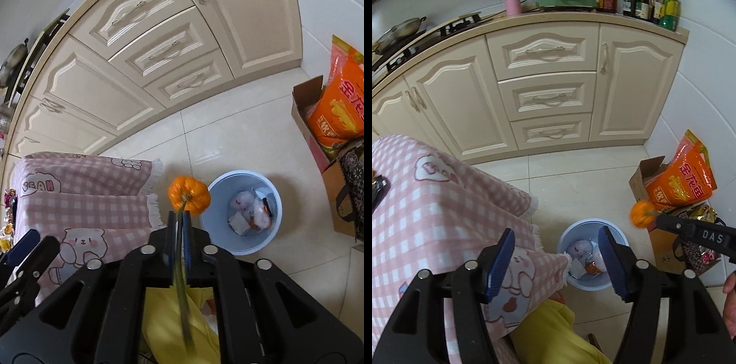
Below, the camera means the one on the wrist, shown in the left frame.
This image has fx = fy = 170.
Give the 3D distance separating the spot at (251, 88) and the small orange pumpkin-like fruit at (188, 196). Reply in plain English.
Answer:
The 3D distance between the spot at (251, 88) and the small orange pumpkin-like fruit at (188, 196) comes to 875 millimeters.
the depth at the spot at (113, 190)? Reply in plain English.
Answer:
The distance between the lens and the spot at (113, 190) is 369 millimeters.
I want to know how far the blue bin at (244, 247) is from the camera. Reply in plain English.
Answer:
In this image, the depth of the blue bin at (244, 247) is roughly 485 millimeters.
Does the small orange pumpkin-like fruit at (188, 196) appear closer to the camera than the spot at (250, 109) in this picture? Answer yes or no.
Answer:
yes
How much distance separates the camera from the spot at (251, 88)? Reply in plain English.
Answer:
Measured from the camera, the spot at (251, 88) is 762 millimeters away.
